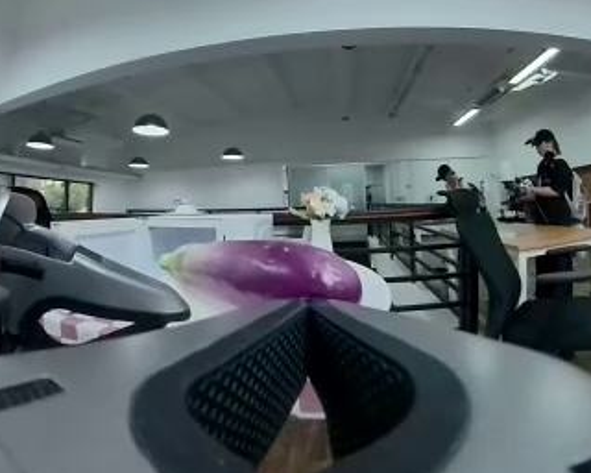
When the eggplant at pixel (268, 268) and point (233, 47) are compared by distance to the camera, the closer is the eggplant at pixel (268, 268).
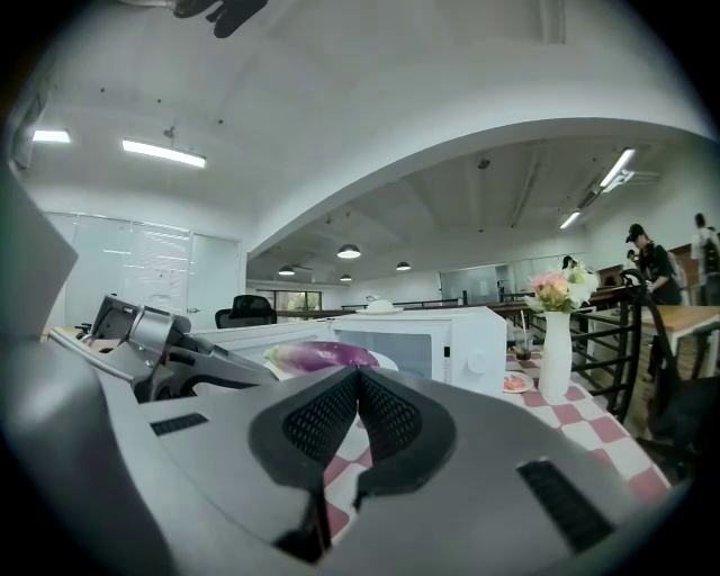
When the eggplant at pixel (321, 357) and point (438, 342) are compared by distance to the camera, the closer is the eggplant at pixel (321, 357).
